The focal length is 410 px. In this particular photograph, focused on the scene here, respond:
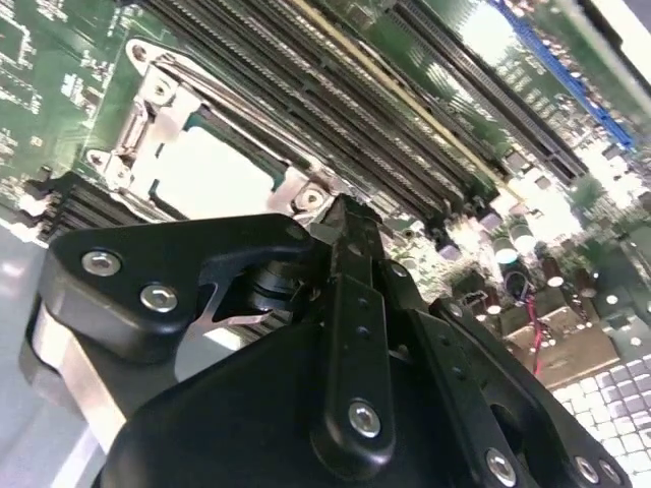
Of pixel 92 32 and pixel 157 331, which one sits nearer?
pixel 157 331

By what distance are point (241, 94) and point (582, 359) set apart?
17.5 centimetres

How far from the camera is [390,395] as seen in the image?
69 mm

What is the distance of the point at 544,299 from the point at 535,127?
0.273 feet

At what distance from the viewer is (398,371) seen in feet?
0.283

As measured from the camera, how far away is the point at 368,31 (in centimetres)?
12.9

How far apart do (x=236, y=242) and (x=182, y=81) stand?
0.271 feet

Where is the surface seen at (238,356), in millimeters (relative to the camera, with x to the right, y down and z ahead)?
(-15, 20, 72)

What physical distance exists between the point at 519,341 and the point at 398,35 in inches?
5.69

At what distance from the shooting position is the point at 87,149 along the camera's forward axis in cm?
17.3

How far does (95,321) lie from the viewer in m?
0.066

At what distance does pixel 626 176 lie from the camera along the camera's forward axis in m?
0.148

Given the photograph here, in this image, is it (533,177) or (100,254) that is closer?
(100,254)

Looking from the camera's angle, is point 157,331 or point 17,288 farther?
point 17,288

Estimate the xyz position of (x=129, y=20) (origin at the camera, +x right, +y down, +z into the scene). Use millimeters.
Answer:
(-67, -76, 138)

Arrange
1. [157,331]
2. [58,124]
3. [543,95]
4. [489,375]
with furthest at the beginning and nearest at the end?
[58,124]
[543,95]
[489,375]
[157,331]

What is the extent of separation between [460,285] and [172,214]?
13.6 cm

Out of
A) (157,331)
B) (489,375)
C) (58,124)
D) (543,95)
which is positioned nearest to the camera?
(157,331)

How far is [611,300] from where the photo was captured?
0.167 meters

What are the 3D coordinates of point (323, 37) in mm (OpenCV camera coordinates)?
(0, -67, 130)

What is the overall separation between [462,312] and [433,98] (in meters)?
0.074

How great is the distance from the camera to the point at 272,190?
0.165m

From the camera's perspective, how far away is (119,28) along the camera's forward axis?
0.140 meters
